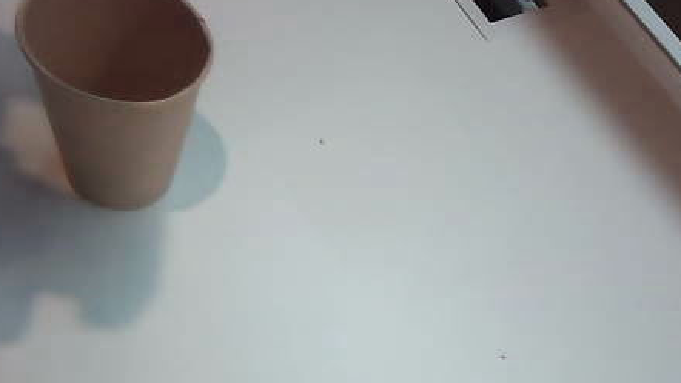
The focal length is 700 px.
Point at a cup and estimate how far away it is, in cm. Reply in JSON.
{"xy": [116, 48], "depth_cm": 32.6}
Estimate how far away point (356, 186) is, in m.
0.41
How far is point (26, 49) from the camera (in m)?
0.27
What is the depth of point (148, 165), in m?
0.32
